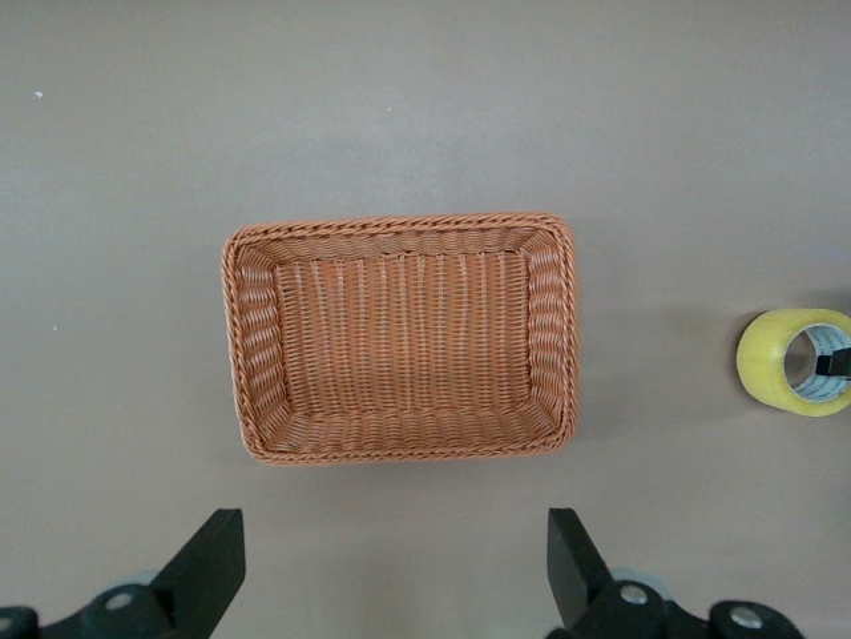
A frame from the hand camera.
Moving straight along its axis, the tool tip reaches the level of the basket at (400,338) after 40.6 centimetres.
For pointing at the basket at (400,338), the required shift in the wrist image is up.
